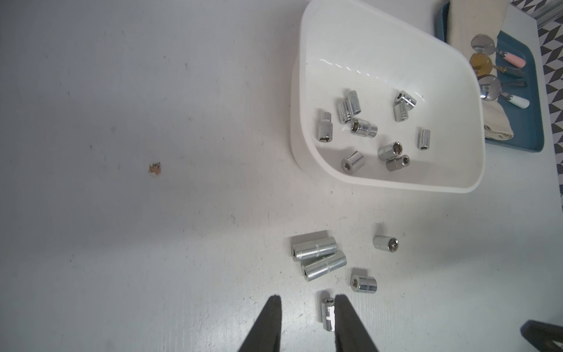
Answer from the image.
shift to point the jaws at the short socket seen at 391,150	Right: 0.13 m, up: 0.01 m.
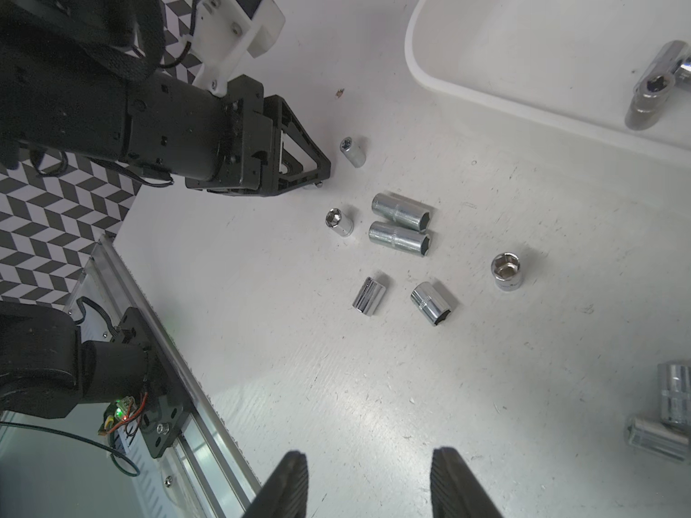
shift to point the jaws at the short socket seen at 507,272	Right: 0.10 m, up: 0.01 m.
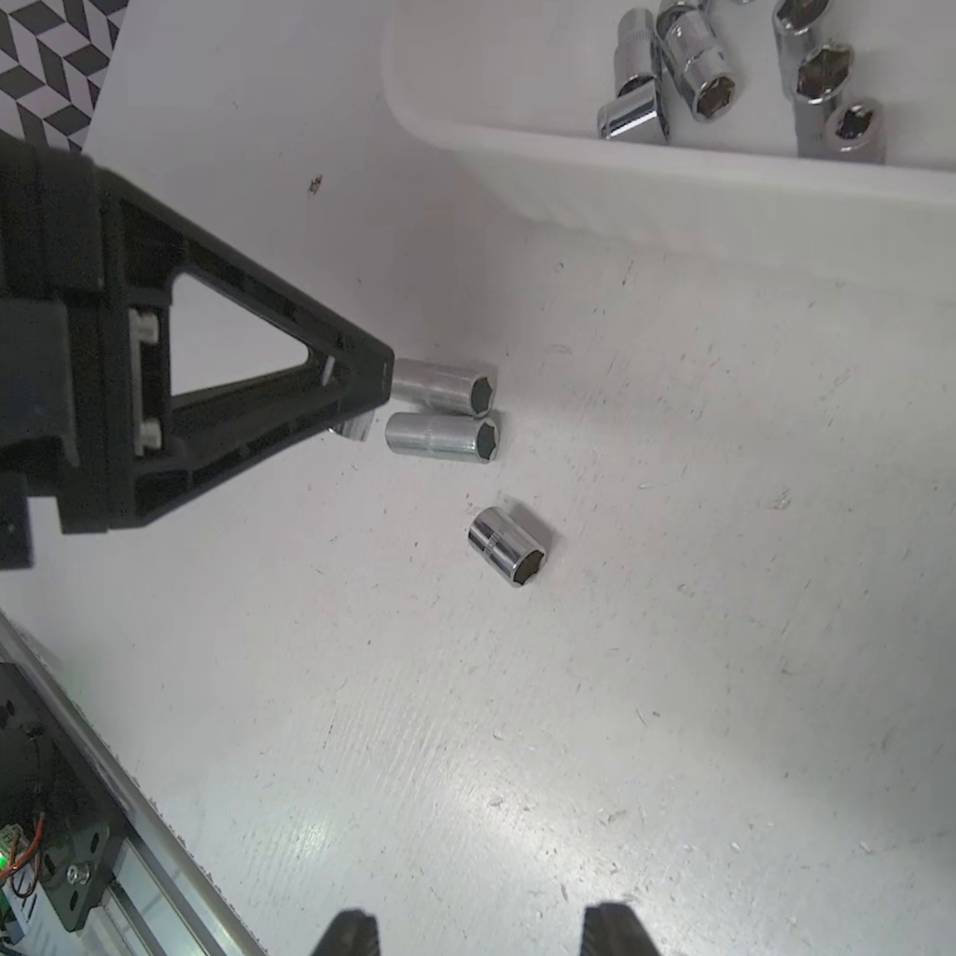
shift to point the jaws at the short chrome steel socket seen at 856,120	Right: 0.11 m, up: 0.11 m.
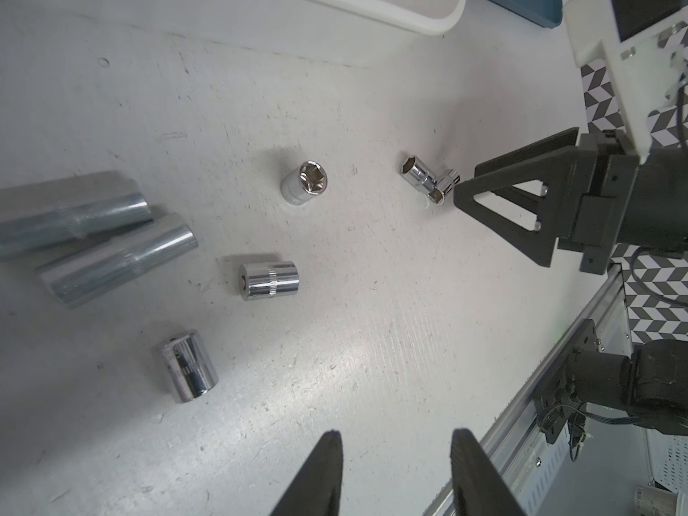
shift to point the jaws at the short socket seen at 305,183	Left: 0.04 m, up: 0.05 m.
